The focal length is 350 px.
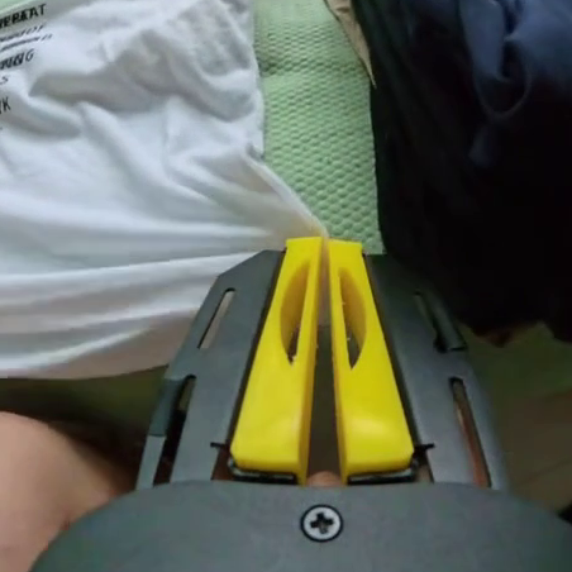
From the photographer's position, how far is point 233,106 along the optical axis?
233 mm

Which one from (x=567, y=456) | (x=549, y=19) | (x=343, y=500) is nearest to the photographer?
(x=343, y=500)

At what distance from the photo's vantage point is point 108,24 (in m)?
0.253

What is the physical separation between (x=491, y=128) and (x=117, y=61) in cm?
28.8

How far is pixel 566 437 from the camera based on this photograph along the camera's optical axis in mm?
630

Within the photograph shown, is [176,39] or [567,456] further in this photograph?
[567,456]

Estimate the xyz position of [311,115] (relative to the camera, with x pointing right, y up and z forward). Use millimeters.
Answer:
(17, 125, 241)

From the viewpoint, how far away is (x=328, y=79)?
0.252m

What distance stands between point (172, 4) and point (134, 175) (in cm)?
17.6

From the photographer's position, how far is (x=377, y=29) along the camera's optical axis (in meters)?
0.175

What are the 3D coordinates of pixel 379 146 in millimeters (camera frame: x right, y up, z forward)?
(62, 94, 222)

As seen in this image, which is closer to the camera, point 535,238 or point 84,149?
point 535,238

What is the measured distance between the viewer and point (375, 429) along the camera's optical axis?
0.065 meters

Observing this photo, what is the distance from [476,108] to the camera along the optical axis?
0.386 ft

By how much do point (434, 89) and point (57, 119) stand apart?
0.280 meters

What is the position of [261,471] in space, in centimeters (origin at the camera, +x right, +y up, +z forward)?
(-0.5, -3.6, 6.4)

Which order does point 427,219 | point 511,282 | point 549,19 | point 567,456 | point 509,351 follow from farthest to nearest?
point 567,456 → point 509,351 → point 427,219 → point 511,282 → point 549,19

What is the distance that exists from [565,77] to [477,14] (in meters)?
0.048

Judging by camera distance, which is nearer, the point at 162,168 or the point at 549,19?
the point at 549,19

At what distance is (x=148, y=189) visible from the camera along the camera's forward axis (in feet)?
0.700

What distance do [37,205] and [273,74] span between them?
0.208 metres

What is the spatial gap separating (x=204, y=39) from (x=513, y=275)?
26.8 centimetres

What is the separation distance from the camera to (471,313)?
15.4cm
